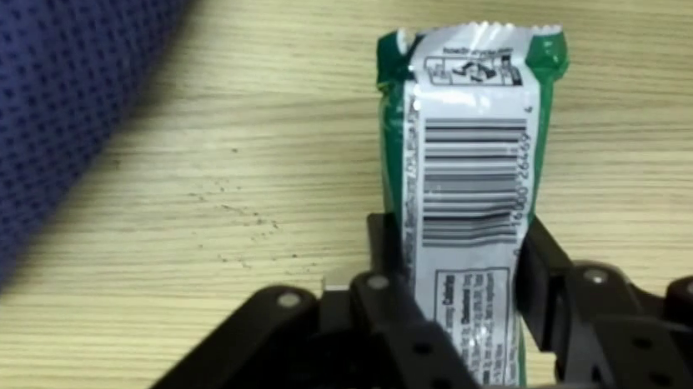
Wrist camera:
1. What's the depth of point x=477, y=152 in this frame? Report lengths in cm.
14.5
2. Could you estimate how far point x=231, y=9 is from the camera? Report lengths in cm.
20.6
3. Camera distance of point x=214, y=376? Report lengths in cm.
9.8
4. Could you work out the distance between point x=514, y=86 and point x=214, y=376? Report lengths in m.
0.092
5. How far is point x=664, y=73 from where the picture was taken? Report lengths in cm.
21.9
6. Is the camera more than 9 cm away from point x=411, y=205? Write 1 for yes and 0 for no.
1
